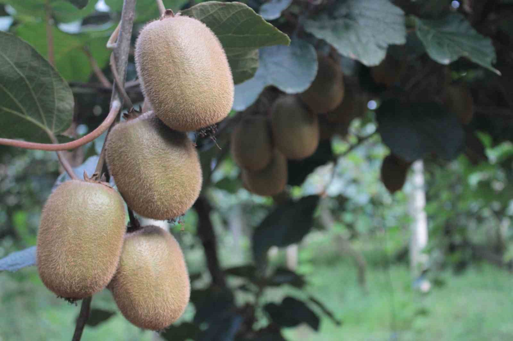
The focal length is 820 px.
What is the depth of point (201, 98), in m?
0.466
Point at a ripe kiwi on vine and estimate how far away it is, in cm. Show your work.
Position in the image: (184, 73)
Opposite edges: (160, 18), (207, 126)
Span in the image = √((207 - 160)² + (126 - 18)²) = 118 px
Physical span ≈ 6.8 cm
Depth = focal length × physical span / span in the image = 820 × 6.8 / 118 = 47.3 cm
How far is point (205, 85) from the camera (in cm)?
46.7
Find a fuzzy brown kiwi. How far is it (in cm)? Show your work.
Position in the image: (80, 238)
Opposite edges: (68, 297), (92, 182)
Span in the image = √((92 - 68)² + (297 - 182)²) = 117 px
Physical span ≈ 6.8 cm
Depth = focal length × physical span / span in the image = 820 × 6.8 / 117 = 47.7 cm
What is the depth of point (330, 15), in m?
0.682
